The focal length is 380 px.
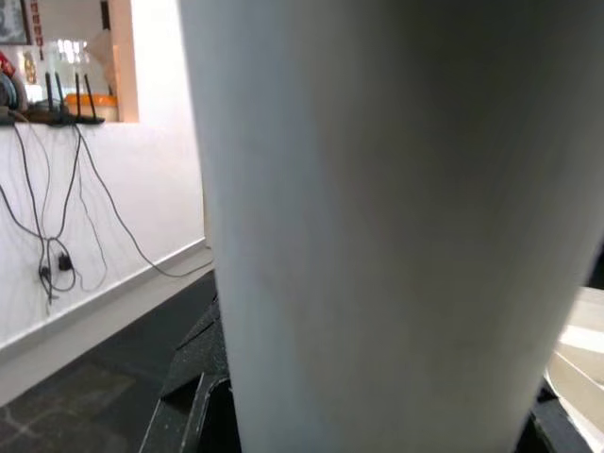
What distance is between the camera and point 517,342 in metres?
0.050

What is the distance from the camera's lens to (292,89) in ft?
0.129

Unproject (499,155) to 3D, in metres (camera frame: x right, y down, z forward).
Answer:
(0.020, -0.007, 0.039)

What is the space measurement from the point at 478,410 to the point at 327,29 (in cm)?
5.3

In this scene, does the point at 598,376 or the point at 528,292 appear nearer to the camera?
the point at 528,292

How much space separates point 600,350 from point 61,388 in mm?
512

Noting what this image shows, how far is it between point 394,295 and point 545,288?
0.019 m

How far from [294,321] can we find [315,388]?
11mm

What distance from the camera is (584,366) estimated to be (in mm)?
354

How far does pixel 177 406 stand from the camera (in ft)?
0.204

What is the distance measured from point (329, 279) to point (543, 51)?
0.105ft

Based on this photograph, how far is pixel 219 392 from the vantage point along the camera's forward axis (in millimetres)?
64

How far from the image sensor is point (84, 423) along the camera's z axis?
0.976 ft

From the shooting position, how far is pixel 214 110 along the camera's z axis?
4.5 cm

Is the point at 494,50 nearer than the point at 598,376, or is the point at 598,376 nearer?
the point at 494,50

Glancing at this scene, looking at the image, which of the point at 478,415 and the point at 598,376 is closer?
the point at 478,415

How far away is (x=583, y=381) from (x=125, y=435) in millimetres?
383

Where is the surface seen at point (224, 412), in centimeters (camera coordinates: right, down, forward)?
(-1.3, 3.2, 6.4)

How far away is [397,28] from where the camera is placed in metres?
0.035

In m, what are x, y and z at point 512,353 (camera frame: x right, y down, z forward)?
(0.028, 0.018, 0.050)

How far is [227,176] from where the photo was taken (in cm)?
4.7
